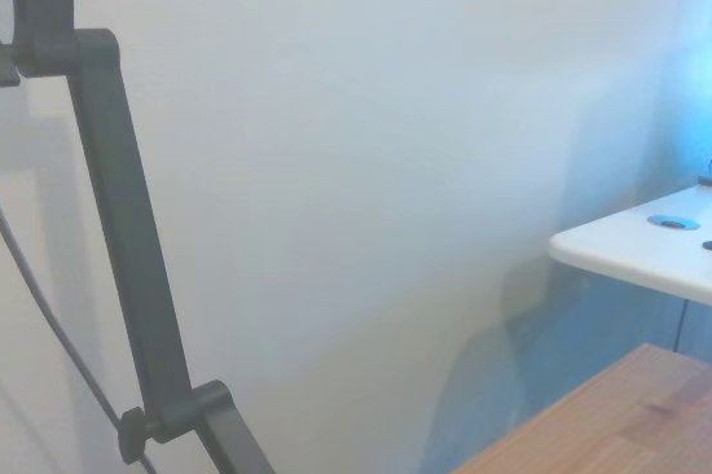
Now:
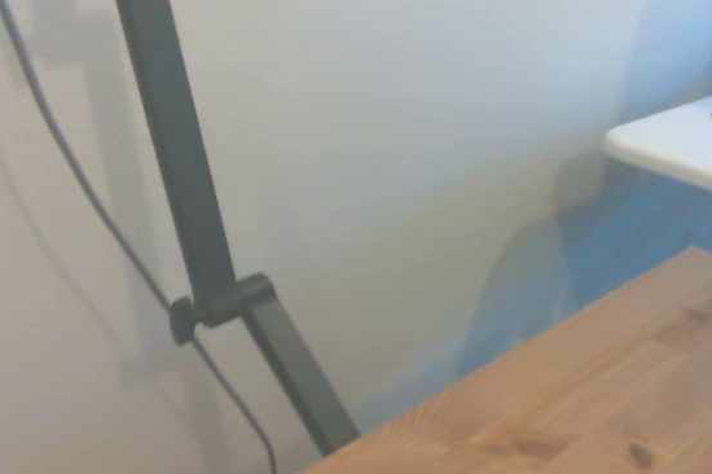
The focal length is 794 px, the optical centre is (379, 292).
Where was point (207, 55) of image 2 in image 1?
[159, 164]
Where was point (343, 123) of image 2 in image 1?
[296, 231]
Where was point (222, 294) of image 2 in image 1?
[175, 404]
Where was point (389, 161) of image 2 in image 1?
[341, 268]
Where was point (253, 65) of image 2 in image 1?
[205, 174]
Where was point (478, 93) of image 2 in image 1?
[426, 202]
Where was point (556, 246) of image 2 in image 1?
[507, 351]
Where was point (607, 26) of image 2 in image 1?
[544, 139]
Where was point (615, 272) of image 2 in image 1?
[566, 376]
